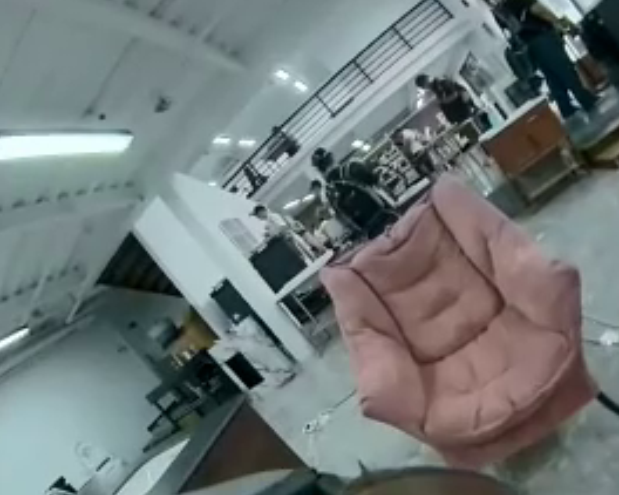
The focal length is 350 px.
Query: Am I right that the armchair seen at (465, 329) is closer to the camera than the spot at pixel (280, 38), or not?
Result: Yes.
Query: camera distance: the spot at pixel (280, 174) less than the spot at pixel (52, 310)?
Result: No.
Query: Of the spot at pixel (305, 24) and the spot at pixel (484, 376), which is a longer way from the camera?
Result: The spot at pixel (305, 24).
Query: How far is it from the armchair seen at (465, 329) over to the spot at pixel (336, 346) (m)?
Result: About 2.59 m.
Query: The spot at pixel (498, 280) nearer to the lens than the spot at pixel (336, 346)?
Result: Yes.
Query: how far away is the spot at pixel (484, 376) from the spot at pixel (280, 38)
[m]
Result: About 3.38 m.
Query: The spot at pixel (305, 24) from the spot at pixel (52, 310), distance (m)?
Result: About 5.10 m.
